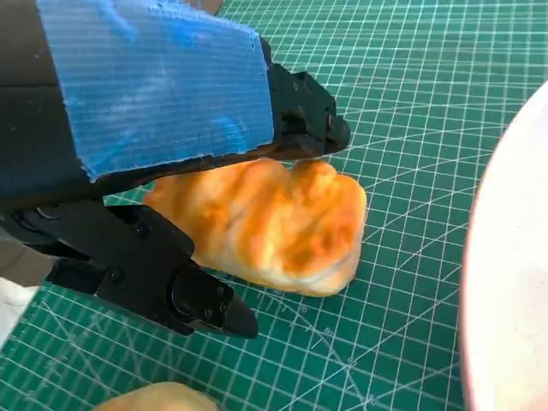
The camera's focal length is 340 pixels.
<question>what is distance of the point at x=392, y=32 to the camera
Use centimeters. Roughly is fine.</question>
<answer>24 centimeters</answer>
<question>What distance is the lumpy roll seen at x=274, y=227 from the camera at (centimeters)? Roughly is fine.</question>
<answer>13 centimeters</answer>
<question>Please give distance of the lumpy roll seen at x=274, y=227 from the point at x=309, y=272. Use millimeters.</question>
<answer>23 millimeters</answer>
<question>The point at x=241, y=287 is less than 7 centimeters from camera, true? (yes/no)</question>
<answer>No</answer>
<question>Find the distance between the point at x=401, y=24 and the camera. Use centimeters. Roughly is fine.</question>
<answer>24 centimeters</answer>
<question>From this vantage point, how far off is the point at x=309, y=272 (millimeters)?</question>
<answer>126 millimeters</answer>
